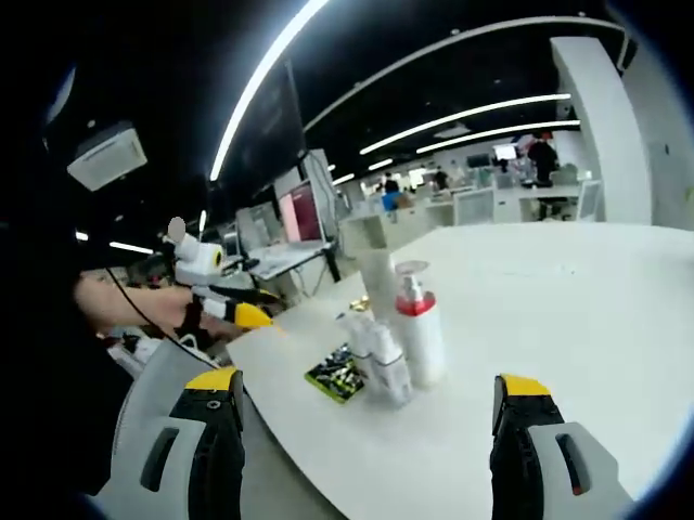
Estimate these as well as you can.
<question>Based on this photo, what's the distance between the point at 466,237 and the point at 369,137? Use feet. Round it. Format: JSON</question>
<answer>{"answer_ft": 16}</answer>
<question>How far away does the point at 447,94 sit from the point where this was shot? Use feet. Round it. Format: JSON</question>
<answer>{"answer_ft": 10}</answer>
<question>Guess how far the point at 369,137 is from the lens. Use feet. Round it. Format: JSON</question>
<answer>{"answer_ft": 15}</answer>
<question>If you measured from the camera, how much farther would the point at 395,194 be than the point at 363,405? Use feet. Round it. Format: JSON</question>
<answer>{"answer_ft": 9}</answer>
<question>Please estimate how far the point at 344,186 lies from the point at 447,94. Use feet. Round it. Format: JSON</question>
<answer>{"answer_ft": 10}</answer>
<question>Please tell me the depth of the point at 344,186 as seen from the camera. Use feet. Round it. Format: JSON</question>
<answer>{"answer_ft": 17}</answer>
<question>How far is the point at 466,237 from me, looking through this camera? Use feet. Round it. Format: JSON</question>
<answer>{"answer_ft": 3}</answer>
